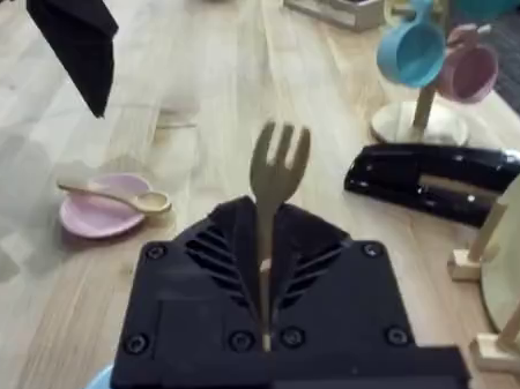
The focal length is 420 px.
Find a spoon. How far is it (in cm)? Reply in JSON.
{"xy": [150, 202], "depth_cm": 35.6}
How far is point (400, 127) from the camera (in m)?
0.443
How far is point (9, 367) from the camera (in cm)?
26.5
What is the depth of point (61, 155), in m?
0.435
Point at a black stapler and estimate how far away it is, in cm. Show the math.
Pixel: (446, 180)
Edge pixels: (437, 214), (442, 145)
Size in the image = sqrt((442 - 437)^2 + (214 - 145)^2) = 69 px
Real size: about 5.9 cm
Depth = focal length * real size / size in the image = 420 * 5.9 / 69 = 35.9 cm
